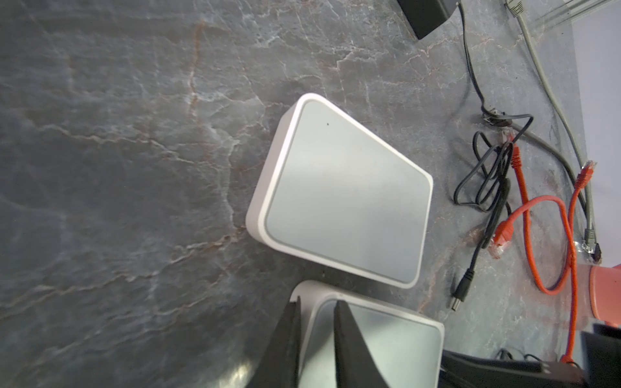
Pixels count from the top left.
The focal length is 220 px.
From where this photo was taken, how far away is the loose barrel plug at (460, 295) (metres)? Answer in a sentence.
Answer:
The camera sees the loose barrel plug at (460, 295) at a depth of 0.181 metres.
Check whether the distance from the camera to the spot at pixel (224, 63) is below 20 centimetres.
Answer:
Yes
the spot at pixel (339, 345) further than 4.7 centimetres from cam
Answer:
Yes
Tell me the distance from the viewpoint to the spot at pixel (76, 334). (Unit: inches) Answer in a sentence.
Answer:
The spot at pixel (76, 334) has a depth from the camera of 2.9 inches.
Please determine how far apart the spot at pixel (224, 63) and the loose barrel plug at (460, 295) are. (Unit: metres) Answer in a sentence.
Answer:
The actual distance between the spot at pixel (224, 63) and the loose barrel plug at (460, 295) is close to 0.228 metres.
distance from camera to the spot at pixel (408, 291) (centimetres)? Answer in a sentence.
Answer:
From where the picture was taken, the spot at pixel (408, 291) is about 15.8 centimetres away.
